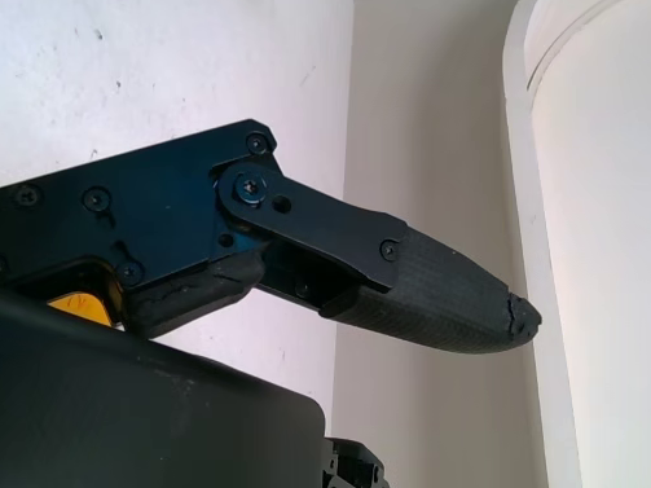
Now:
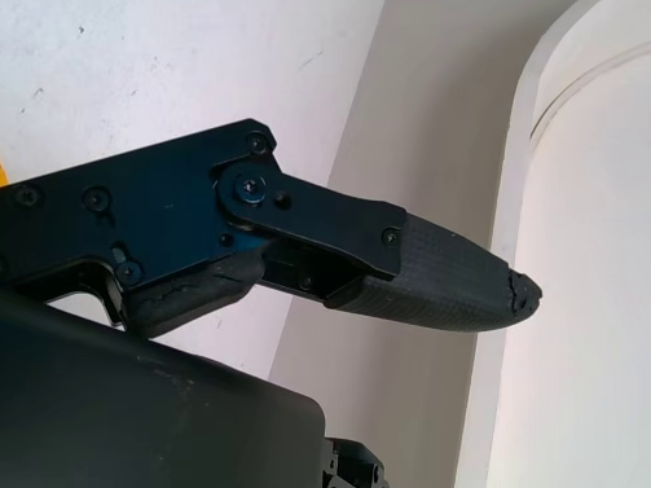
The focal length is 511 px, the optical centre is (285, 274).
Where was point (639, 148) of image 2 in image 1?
[637, 93]
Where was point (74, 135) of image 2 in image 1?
hidden
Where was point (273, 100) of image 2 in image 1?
[284, 121]
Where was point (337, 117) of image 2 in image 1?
[337, 126]
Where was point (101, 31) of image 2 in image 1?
[134, 82]
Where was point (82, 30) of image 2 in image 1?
[119, 85]
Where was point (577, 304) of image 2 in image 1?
[617, 259]
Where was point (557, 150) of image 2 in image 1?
[554, 113]
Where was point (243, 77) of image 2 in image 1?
[257, 103]
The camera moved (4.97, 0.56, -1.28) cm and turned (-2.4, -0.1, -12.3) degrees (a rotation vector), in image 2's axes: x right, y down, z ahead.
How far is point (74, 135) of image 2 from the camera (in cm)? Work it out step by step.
Same point in image 1: hidden, so can't triangulate
Estimated depth ≈ 29.6 cm
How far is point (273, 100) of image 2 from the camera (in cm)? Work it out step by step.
Same point in image 1: (284, 121)
Lens distortion: small
Corrected for the turn = (284, 121) rotated by (2.4, 0.1, 12.3) degrees = (320, 101)
Disparity in x = 320 - 273 = 47 px
Pixels from centre = 320 - 285 = 35 px
Depth = (focal length × move right - pixels from centre × move ahead) / disparity = (511 × 4.97 - 35 × (-1.28)) / 47 = (2539.67 - (-44.8)) / 47 = 2584.47 / 47 = 55.0 cm
